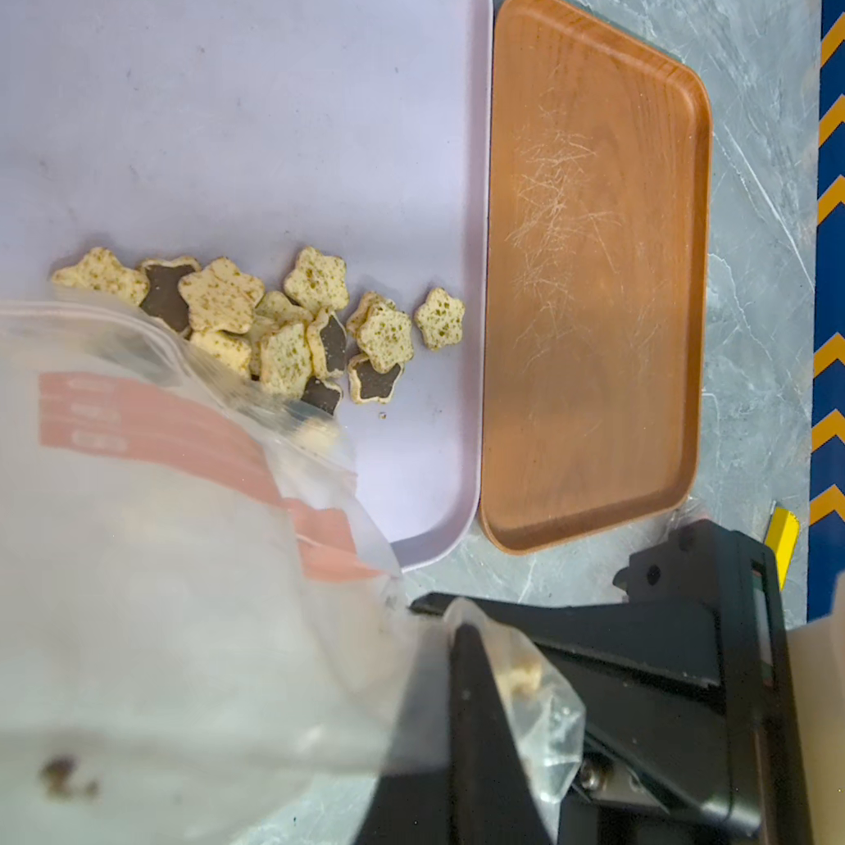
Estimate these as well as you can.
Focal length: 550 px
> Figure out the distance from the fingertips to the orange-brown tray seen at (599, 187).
Around 33 cm, I'd say.
